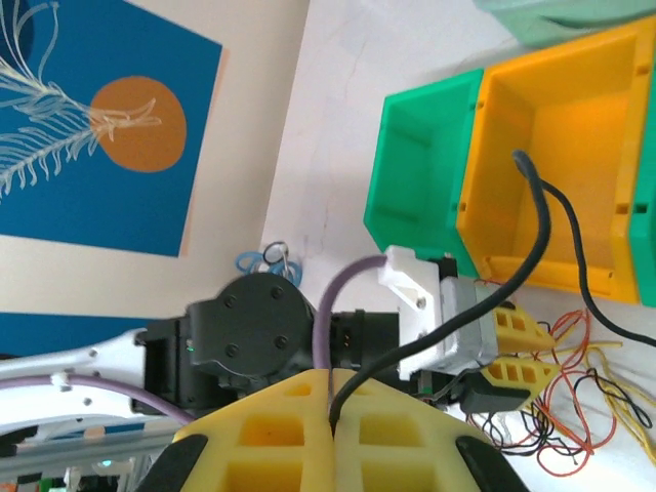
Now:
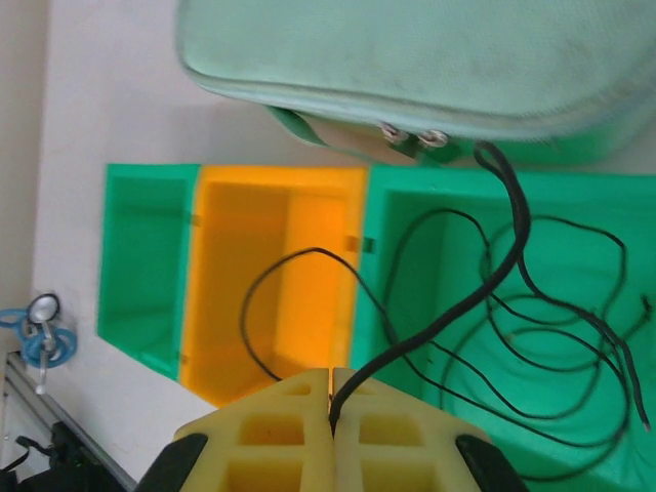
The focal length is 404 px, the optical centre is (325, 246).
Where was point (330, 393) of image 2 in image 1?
on the gripper
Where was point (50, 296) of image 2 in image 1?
[280, 243]
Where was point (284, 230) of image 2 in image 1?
[531, 134]
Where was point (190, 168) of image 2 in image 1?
[473, 73]
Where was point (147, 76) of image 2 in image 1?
[391, 58]
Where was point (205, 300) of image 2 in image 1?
[482, 164]
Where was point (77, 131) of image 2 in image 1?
[318, 115]
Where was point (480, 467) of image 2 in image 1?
on the gripper
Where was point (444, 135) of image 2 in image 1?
out of view
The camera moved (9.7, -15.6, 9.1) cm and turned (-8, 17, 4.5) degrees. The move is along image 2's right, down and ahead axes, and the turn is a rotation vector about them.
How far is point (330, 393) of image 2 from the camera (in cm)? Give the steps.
Same point in image 1: it moves with the camera, so can't triangulate
Depth ≈ 7.8 cm
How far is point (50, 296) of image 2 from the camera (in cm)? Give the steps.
Same point in image 1: (280, 243)
Lens distortion: small
Without the rotation = (280, 243) rotated by (8, -17, -4.5) degrees = (147, 192)
Disparity in y = 192 - 296 = -104 px
Pixels from centre = 192 - 246 = -54 px
Depth = (focal length · move down - pixels from centre · move ahead) / disparity = (404 · (-15.6) - (-54) · 9.1) / (-104) = (-6302.4 - (-491.4)) / (-104) = -5811 / (-104) = 55.9 cm
